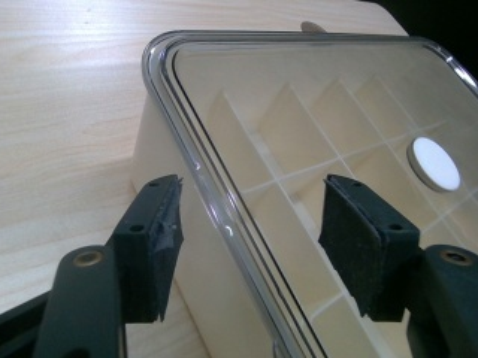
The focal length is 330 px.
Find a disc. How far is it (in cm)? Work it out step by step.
Position in the image: (435, 164)
Edge pixels: (411, 142), (457, 189)
Span in pixels = sqrt((457 - 411)^2 + (189 - 142)^2) = 66 px
Actual span: about 3.7 cm
Depth = focal length * actual span / span in pixels = 330 * 3.7 / 66 = 18.5 cm
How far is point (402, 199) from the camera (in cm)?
22.8
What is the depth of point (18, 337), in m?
0.060
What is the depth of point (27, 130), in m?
0.182
